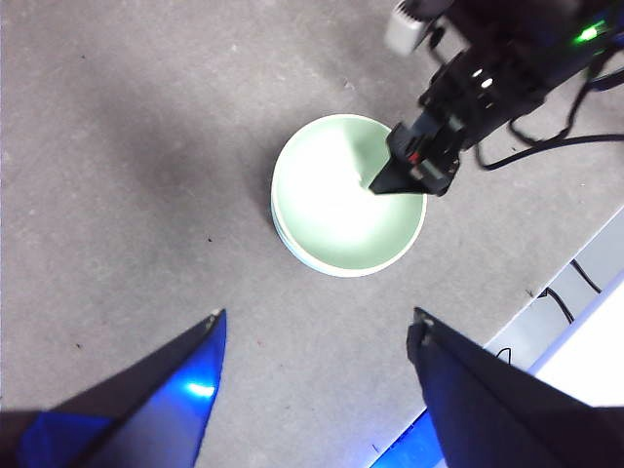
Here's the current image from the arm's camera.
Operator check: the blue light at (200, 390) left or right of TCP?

left

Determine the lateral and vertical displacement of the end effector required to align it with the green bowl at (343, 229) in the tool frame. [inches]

right by 0.9 and down by 3.0

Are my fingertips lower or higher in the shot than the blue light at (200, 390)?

higher

